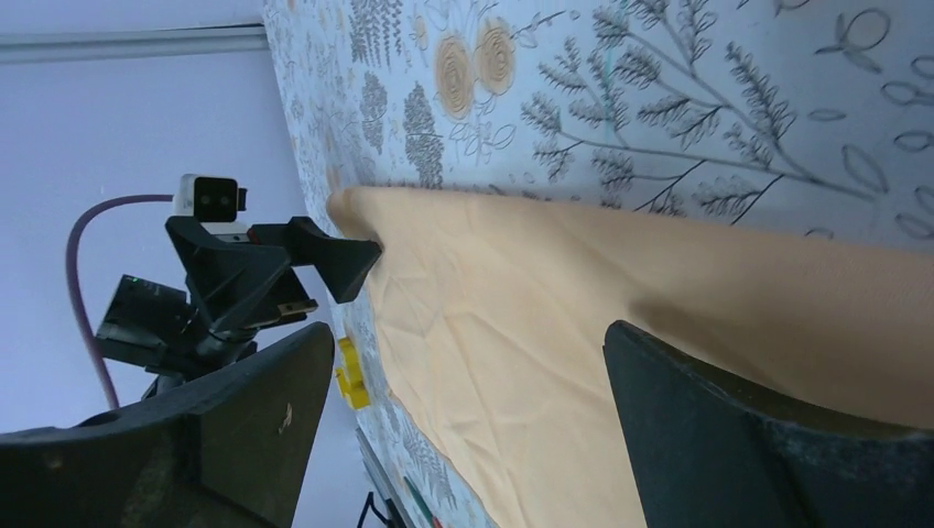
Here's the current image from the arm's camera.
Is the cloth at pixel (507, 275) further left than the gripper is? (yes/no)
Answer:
no
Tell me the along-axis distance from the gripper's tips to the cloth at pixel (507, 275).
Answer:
approx. 6.4 centimetres
